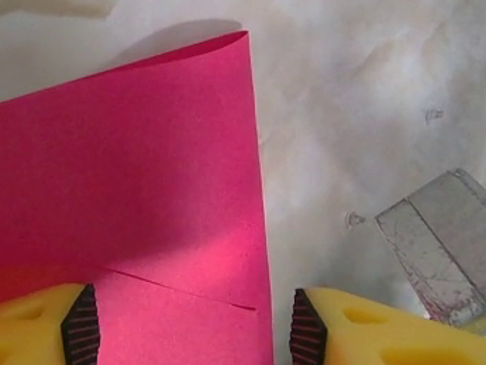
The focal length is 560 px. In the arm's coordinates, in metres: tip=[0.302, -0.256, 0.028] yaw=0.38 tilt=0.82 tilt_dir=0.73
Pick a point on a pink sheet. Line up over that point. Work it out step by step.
Pink sheet: at (116, 179)
Going straight down, the gripper lands at: (141, 283)
Offset right in the picture ≈ -0.006 m
Offset up in the picture ≈ 0.022 m
Picture right, in the arm's axes = (cos(yaw), sin(yaw)) = (cos(0.38), sin(0.38)) = (0.929, 0.371)
Picture up, in the arm's axes = (-sin(yaw), cos(yaw)) = (-0.371, 0.929)
Move = offset right * picture right + offset up * picture up = -0.006 * (0.929, 0.371) + 0.022 * (-0.371, 0.929) = (-0.014, 0.018) m
Goal = tip + move = (0.302, -0.256) + (-0.014, 0.018) = (0.288, -0.238) m
Length of the move = sqrt((-0.014)^2 + 0.018^2) = 0.023 m
Lined up to begin with (within 0.02 m)? 0.023 >= 0.02, so no
